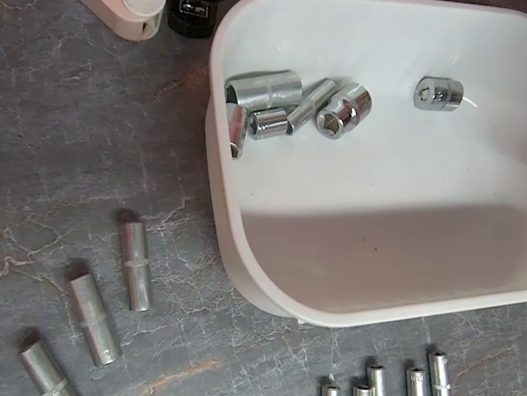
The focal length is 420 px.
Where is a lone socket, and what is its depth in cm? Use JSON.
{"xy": [438, 92], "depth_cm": 29.3}
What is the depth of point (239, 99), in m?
0.249
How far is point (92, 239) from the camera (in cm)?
24.6
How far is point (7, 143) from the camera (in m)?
0.235
